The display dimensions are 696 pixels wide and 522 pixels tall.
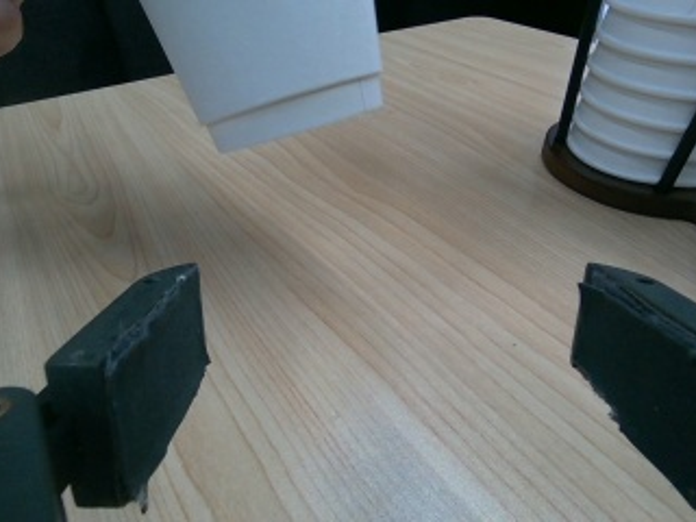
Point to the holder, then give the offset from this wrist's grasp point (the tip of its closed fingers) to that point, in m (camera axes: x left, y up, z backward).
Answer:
[651,183], offset (-0.142, 0.047, -0.121)

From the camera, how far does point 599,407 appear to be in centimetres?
15.3

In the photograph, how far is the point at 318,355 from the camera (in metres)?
0.170

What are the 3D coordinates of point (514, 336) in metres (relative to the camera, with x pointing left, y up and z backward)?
(-0.062, -0.028, -0.177)

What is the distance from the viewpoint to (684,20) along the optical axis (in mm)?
194

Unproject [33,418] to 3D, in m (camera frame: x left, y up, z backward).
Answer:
(0.039, -0.020, -0.058)

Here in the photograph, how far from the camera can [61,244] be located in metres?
0.222

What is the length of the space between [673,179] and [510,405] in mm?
150

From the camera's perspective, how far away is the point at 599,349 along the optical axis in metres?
0.086

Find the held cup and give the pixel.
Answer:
(268, 66)

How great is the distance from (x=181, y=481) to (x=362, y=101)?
129 mm

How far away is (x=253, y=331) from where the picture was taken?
0.179m

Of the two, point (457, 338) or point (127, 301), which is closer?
point (127, 301)

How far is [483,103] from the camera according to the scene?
354mm

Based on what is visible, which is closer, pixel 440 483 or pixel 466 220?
pixel 440 483

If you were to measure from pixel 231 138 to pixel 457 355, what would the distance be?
0.110 metres

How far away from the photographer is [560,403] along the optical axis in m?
0.155

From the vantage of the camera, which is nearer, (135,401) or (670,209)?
(135,401)

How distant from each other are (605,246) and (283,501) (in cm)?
17.9
